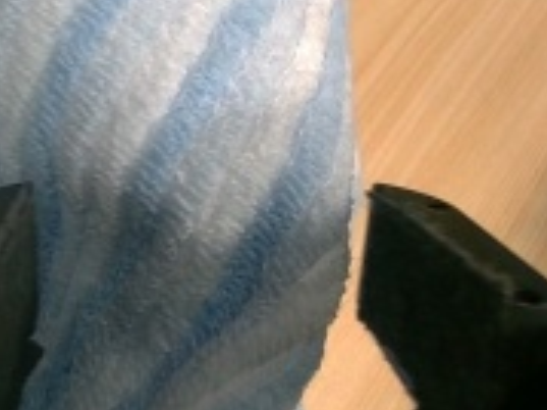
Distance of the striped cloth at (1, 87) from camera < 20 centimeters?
yes
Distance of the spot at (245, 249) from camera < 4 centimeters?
no
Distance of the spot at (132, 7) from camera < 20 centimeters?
yes
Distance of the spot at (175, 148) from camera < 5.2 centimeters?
no
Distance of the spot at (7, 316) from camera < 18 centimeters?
yes
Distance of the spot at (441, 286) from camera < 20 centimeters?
yes
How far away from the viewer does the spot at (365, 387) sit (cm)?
19.3
